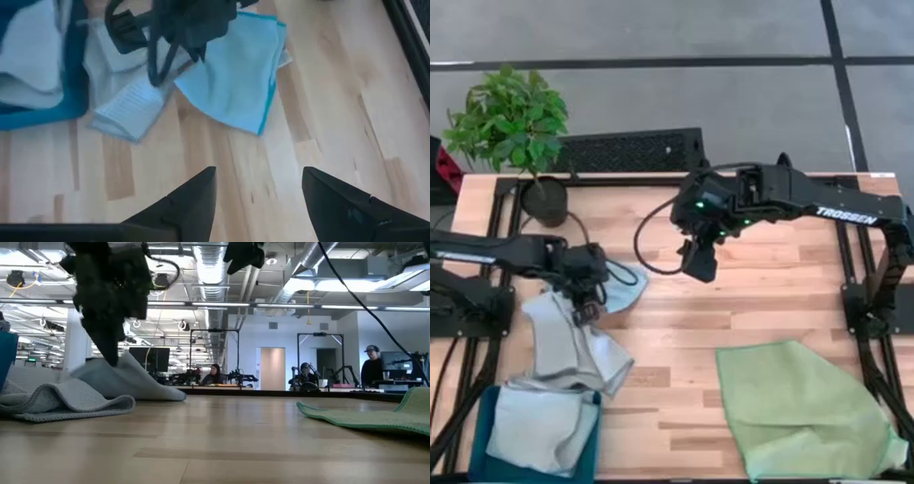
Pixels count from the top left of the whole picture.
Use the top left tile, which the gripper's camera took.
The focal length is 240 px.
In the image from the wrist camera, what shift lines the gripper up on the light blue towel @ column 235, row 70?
Roughly 0.5 inches to the left and 0.6 inches up.
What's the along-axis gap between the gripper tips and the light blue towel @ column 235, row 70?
It's 12.4 inches.
